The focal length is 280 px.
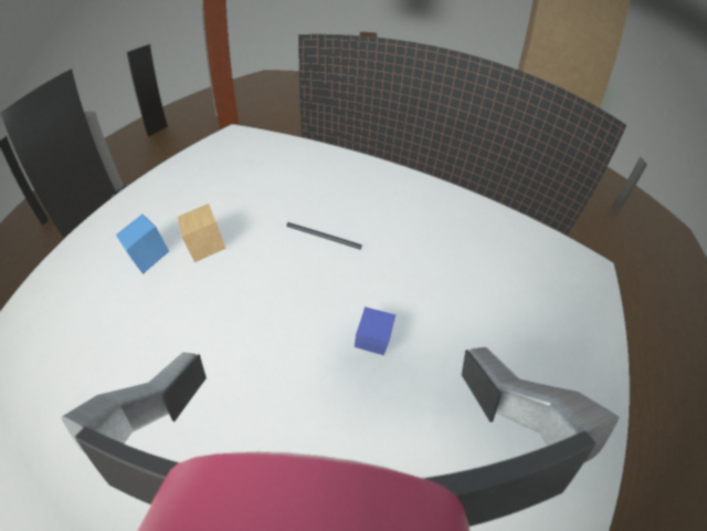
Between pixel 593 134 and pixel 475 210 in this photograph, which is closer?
pixel 475 210

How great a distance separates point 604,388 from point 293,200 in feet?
1.308

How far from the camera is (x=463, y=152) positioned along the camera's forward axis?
552 millimetres

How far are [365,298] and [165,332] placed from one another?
0.587ft

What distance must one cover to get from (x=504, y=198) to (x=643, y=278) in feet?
6.820

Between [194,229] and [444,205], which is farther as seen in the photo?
[444,205]

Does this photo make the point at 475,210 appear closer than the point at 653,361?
Yes

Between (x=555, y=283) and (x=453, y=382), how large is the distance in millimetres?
179

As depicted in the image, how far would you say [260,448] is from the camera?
15.0cm

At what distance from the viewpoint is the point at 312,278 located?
0.247 m

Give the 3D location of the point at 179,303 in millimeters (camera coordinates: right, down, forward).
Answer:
(-158, 35, 219)

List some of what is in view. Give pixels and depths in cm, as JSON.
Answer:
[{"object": "block", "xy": [375, 331], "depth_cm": 18.9}, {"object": "cube", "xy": [143, 242], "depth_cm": 22.2}]

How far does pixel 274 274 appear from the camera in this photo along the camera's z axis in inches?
9.73

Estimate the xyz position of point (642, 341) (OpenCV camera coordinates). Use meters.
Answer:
(1.745, 0.457, 0.989)

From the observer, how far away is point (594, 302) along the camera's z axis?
9.47 inches

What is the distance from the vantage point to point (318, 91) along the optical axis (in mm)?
615

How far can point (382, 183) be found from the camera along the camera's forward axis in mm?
355

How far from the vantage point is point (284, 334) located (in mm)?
209
